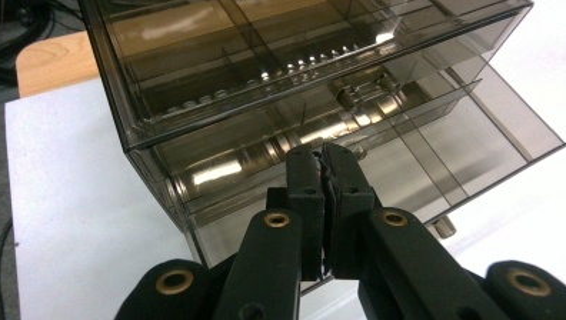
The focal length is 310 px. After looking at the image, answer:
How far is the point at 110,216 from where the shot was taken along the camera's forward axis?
0.212 metres

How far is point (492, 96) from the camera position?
0.700ft

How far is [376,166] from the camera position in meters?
0.239

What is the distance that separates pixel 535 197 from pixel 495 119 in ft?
0.241

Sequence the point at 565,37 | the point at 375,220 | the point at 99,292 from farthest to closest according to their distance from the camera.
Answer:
the point at 565,37
the point at 99,292
the point at 375,220

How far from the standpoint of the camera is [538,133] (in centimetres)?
19.3

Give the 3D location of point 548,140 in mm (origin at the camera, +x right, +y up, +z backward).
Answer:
(165, 12, -189)

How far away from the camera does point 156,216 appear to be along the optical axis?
21.4cm

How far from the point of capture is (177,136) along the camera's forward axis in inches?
4.93

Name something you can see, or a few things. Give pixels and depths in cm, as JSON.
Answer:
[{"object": "partly pulled-out drawer", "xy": [383, 152], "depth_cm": 24.5}]

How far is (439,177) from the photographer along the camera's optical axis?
237mm

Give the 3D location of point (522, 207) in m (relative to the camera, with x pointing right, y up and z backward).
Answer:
(0.179, -0.036, -0.228)

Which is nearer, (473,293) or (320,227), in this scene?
(473,293)

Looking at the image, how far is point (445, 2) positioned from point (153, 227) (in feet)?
0.842

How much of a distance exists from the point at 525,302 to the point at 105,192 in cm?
23.8

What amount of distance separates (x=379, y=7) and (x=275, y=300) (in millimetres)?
222

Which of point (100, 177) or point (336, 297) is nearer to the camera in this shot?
point (336, 297)

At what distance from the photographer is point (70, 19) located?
1215 millimetres
